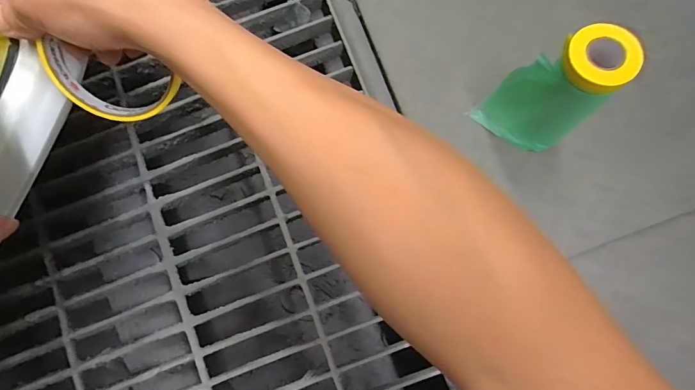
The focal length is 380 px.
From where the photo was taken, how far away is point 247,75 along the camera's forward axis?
0.587 feet

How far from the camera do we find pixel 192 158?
1.664ft

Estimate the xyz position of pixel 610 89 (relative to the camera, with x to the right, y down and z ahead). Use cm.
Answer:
(23.2, -9.3, 33.9)

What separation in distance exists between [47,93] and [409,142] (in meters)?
0.27

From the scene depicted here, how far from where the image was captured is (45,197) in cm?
52.1

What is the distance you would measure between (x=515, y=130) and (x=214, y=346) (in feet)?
1.48

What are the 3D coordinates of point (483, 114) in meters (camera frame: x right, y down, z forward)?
(0.169, -0.100, 0.477)

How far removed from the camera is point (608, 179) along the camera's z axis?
46.8cm

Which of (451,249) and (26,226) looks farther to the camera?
(26,226)

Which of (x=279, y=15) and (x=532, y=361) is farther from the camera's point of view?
(x=279, y=15)

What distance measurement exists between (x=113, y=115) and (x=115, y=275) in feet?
1.06

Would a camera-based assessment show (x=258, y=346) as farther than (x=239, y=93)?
Yes

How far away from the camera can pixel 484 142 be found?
1.554ft

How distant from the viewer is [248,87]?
0.585 ft

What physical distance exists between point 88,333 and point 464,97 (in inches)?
22.11

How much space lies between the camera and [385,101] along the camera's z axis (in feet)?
1.64

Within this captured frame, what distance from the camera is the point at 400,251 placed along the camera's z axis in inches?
6.33

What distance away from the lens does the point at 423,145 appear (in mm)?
166

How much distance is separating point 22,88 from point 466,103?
0.44 meters

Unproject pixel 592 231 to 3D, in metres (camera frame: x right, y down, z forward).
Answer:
(0.300, 0.044, 0.472)

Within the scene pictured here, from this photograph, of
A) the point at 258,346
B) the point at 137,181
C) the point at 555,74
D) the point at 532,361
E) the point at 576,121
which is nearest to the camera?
the point at 532,361

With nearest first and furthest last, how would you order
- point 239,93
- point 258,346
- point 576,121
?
point 239,93 → point 576,121 → point 258,346

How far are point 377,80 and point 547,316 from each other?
0.41m
